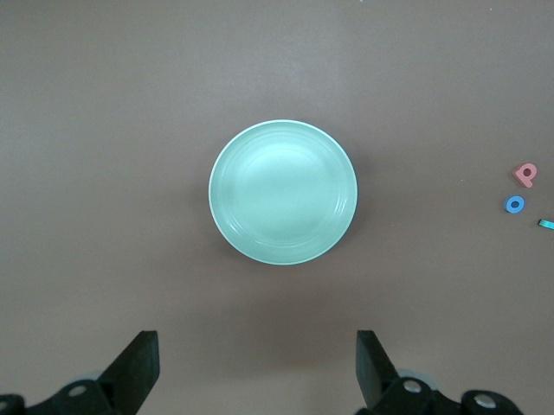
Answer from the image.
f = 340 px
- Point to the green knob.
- I don't see the green knob anywhere in the frame.
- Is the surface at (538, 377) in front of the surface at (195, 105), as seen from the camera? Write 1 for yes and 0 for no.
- 0
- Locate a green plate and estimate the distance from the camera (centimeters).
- (283, 190), 47 cm
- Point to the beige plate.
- I don't see a beige plate.
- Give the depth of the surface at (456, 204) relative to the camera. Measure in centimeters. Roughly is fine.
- It's 47 cm away.
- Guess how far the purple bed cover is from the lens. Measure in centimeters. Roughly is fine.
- This photo doesn't show any purple bed cover.
